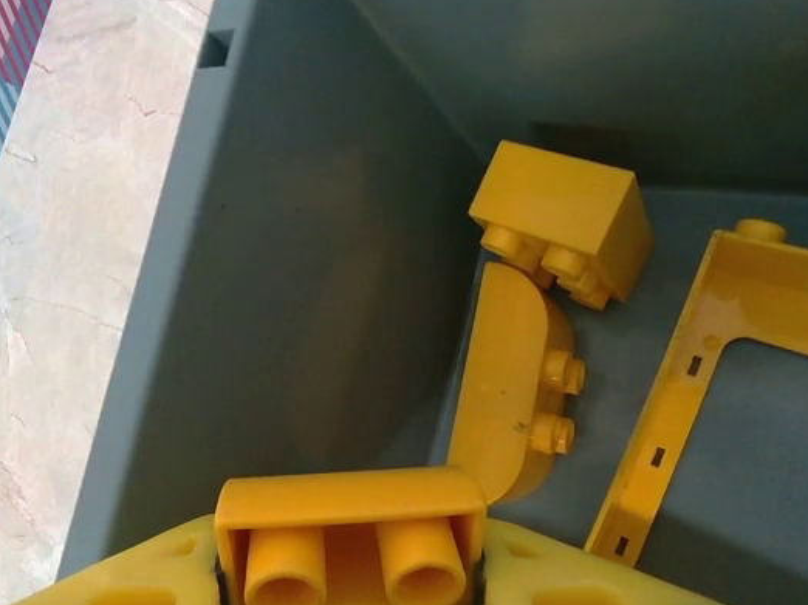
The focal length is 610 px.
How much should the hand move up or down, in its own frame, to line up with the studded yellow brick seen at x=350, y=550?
up: 1.5 cm
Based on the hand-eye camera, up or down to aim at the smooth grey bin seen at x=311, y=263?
up
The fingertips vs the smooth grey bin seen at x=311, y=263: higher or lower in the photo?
lower
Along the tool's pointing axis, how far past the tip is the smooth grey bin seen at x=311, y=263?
4.8 cm
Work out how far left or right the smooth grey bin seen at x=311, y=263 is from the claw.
left: 0.8 cm
